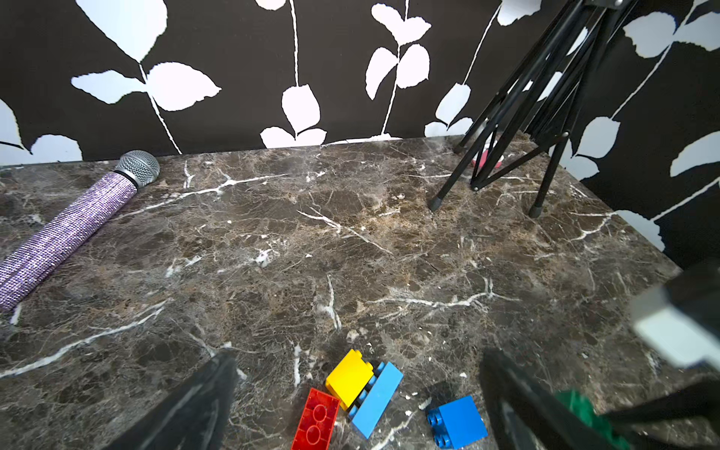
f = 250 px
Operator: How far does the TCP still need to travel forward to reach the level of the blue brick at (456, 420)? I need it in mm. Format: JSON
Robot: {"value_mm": 72}
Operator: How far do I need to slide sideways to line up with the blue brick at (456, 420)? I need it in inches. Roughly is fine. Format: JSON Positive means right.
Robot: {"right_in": 4}
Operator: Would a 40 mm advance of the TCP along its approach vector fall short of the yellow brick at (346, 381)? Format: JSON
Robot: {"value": true}
